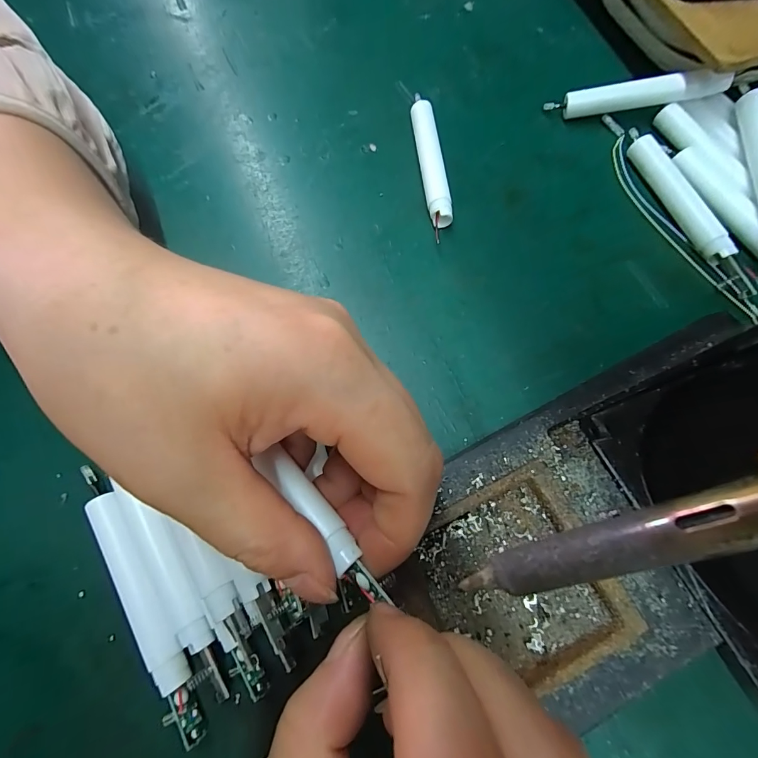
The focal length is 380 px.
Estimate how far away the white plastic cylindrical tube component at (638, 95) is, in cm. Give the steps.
Edges: (562, 106), (733, 78)
Actual size ≈ 9.7 cm
Size in pixels = √((733 - 562)² + (106 - 78)²) = 173 px
Distance = focal length × actual size / size in pixels = 380 × 9.7 / 173 = 21.3 cm
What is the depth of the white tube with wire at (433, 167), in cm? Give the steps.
Edges: (417, 94), (444, 228)
Actual size ≈ 7.6 cm
Size in pixels = √((444 - 417)² + (228 - 94)²) = 137 px
Distance = focal length × actual size / size in pixels = 380 × 7.6 / 137 = 21.1 cm
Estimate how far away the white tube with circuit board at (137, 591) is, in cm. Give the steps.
Edges: (87, 465), (191, 750)
Actual size ≈ 12.2 cm
Size in pixels = √((191 - 87)² + (750 - 465)²) = 303 px
Distance = focal length × actual size / size in pixels = 380 × 12.2 / 303 = 15.3 cm
